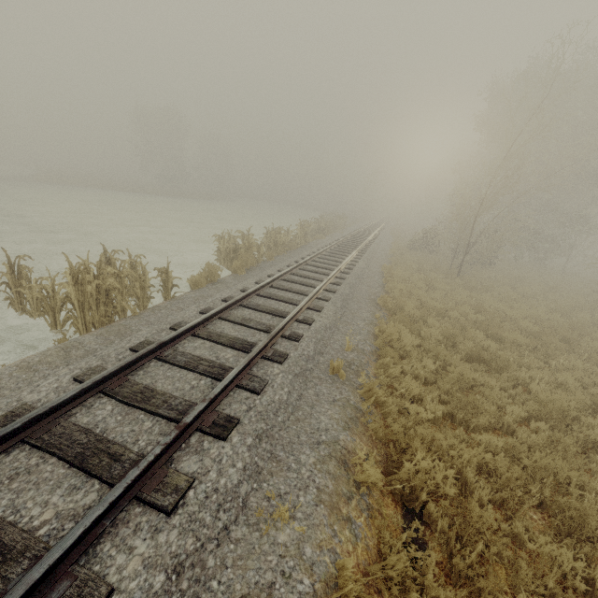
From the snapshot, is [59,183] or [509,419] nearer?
[509,419]

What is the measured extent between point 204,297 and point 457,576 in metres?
7.42

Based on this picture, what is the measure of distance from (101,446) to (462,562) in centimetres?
411

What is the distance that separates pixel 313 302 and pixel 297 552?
653 cm

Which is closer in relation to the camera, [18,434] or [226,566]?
[226,566]

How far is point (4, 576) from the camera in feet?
7.34

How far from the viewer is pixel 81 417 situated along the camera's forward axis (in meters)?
3.76

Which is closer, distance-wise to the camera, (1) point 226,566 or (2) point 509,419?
(1) point 226,566

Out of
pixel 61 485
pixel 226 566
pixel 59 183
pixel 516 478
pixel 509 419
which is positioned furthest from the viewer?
pixel 59 183

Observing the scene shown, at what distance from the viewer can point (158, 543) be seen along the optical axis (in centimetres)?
262

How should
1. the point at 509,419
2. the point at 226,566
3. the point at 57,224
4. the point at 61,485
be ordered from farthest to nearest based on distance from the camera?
1. the point at 57,224
2. the point at 509,419
3. the point at 61,485
4. the point at 226,566

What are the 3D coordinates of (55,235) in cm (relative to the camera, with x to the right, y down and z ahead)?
(-1202, -311, 1477)

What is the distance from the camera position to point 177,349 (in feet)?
17.7

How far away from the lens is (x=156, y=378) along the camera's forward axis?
465cm

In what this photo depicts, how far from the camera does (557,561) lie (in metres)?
3.26

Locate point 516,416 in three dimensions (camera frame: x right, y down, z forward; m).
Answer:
(4.18, 2.26, 5.76)

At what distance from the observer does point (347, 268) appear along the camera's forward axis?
13703 mm

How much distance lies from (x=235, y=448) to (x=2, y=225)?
61.3 feet

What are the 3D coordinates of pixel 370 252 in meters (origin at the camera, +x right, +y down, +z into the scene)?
(4.59, -2.97, 19.20)

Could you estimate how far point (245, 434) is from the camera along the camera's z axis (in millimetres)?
3900

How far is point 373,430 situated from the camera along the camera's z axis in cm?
491
